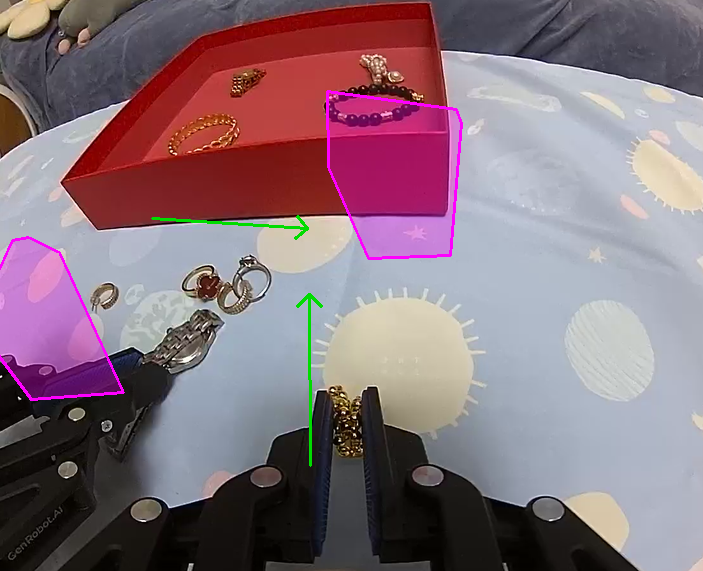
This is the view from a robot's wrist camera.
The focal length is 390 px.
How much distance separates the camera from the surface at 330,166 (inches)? 7.0 in.
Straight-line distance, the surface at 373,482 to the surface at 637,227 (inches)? 7.6 in.
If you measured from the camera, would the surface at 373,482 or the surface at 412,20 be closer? The surface at 373,482.
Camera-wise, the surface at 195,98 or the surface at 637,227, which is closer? The surface at 637,227.
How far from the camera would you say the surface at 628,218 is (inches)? 7.0 in.
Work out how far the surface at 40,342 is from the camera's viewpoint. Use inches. 7.5 in.
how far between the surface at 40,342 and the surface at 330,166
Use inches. 8.2 in.
